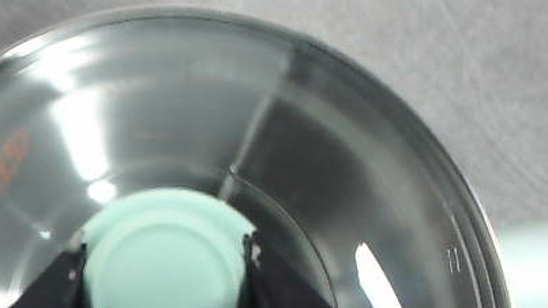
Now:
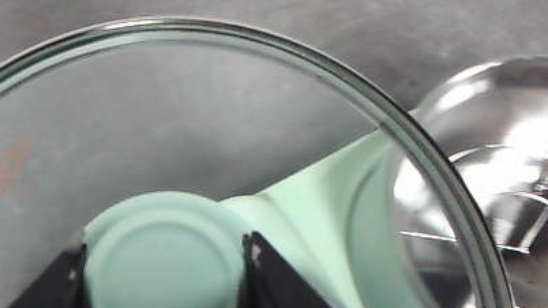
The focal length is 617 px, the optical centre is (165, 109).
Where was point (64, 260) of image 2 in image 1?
on the gripper
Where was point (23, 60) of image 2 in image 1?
moved
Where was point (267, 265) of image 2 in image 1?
on the gripper
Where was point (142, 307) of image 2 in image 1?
moved
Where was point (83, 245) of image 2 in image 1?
on the gripper
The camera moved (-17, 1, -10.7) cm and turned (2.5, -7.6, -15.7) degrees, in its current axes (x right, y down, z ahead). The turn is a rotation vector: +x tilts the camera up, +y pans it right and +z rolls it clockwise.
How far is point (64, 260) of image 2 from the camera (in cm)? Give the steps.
Same point in image 1: it moves with the camera, so can't triangulate
Depth ~ 10.9 cm
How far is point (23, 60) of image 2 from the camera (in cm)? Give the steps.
Same point in image 1: it moved, so can't triangulate
Depth ~ 16.7 cm
